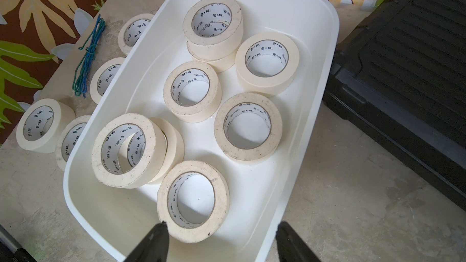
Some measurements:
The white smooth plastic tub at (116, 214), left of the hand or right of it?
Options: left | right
left

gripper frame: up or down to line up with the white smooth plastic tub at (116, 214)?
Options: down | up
down

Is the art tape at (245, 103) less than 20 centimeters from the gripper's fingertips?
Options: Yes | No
No

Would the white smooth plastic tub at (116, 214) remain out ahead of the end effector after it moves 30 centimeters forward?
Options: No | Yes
No

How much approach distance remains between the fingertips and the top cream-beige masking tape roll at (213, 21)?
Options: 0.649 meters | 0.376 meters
0.376 meters

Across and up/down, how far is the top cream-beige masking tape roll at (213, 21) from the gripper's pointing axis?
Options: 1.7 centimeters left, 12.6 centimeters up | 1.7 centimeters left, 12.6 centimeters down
1.7 centimeters left, 12.6 centimeters up

